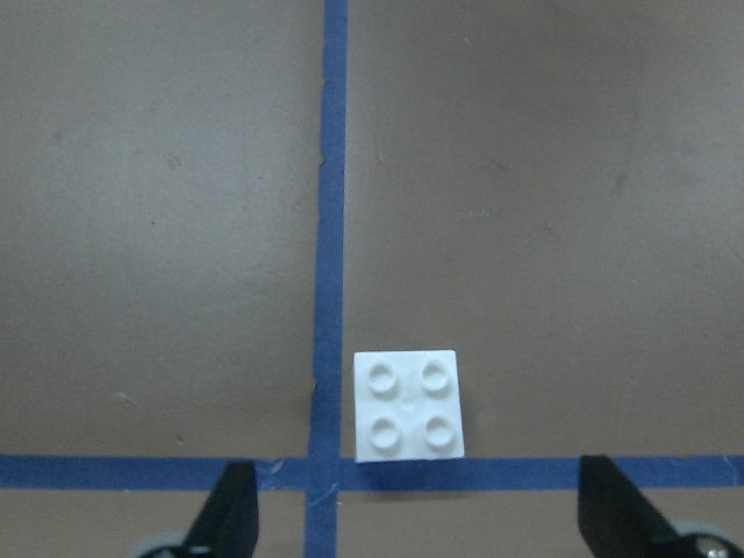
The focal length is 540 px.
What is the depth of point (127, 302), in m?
0.186
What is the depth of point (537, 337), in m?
0.192
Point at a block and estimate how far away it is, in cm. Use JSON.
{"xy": [407, 390], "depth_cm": 16.3}
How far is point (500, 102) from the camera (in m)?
0.223
